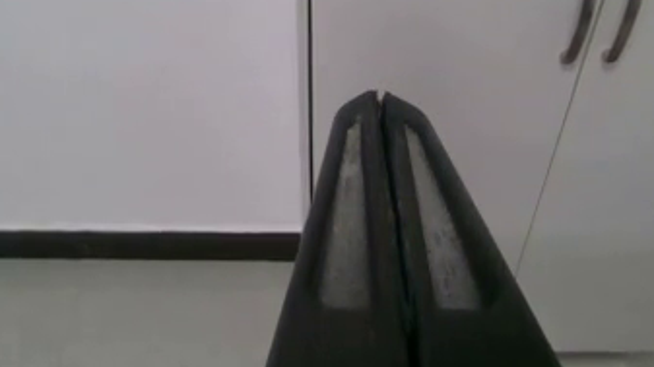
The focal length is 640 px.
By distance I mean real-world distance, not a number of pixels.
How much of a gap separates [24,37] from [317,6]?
1.787 ft

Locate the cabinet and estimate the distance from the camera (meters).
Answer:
(486, 18), 0.534 meters

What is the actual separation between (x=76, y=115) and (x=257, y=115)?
10.82 inches

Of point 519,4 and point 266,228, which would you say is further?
point 266,228

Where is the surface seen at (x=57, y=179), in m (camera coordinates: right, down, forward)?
(-0.447, -0.007, 1.060)

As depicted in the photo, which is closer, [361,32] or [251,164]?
[361,32]

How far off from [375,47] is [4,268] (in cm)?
93.0

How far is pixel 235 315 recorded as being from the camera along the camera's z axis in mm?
1121

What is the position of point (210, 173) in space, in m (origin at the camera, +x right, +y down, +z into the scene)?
(-0.192, -0.017, 1.057)

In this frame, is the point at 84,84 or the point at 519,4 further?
the point at 84,84

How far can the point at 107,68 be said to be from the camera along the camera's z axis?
90.8 cm

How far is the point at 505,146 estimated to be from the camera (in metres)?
0.641

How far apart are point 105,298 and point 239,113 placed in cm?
43.4

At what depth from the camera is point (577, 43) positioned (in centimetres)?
54.6

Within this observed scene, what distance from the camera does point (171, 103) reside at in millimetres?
954

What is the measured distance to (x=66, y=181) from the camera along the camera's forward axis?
3.491ft

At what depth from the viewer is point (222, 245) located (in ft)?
3.816

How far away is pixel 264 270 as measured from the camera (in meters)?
1.178
